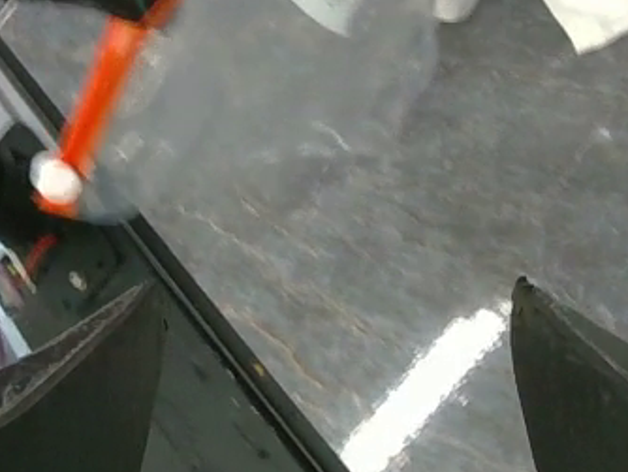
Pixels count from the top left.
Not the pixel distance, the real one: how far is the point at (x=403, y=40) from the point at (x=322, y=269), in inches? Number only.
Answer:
6.6
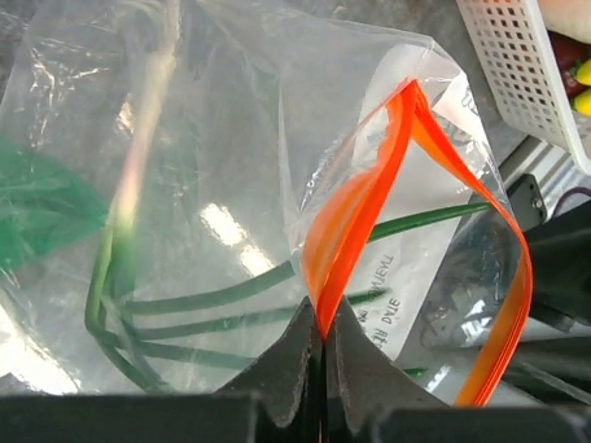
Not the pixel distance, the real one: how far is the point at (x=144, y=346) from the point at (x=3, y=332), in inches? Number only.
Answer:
3.2
